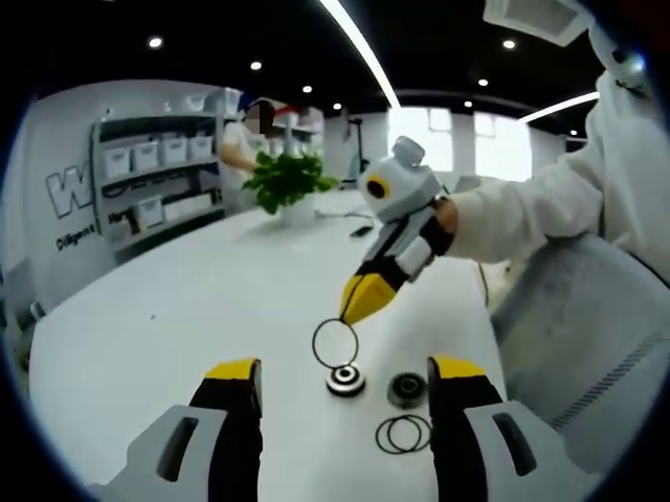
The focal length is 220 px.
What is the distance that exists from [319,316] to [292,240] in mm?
414

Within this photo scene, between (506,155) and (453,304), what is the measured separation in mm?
5571

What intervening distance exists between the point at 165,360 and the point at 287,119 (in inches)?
146.05

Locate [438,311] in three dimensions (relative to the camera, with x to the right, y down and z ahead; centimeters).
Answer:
(15.9, 8.9, 33.3)

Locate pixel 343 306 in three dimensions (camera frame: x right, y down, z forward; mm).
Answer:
(3, 45, 197)

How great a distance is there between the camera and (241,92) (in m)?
2.555

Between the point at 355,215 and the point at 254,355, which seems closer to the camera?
the point at 254,355

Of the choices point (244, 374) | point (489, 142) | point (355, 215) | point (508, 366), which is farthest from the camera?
point (489, 142)

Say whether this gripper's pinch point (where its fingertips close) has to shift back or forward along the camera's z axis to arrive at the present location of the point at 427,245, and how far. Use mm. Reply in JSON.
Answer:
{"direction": "forward", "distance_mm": 71}

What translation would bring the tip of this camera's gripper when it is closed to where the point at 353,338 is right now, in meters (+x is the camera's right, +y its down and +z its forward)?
(0.014, 0.055, 0.179)

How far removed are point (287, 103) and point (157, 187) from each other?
299.5 centimetres

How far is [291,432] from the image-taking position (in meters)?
0.164

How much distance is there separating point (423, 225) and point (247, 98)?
12.843 feet

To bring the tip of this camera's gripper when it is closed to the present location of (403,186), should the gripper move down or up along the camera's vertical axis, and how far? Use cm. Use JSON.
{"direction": "up", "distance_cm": 12.7}

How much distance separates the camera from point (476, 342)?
25.6 centimetres

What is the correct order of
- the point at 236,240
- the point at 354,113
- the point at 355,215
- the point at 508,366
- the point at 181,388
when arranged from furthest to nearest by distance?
the point at 354,113 > the point at 355,215 > the point at 236,240 > the point at 508,366 > the point at 181,388

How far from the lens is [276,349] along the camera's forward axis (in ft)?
0.903

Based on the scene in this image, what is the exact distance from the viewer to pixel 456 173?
4360 mm

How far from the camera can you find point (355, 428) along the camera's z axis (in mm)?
169

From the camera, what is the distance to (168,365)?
22.0 cm

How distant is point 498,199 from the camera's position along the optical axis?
0.220m

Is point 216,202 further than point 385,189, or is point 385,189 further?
point 216,202

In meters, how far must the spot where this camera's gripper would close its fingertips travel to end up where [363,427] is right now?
0.122

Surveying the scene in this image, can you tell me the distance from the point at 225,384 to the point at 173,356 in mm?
276

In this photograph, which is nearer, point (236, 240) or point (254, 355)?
point (254, 355)

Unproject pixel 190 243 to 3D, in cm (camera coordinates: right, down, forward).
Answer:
(-62.7, -5.6, 77.1)

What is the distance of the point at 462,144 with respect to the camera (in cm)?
410.6
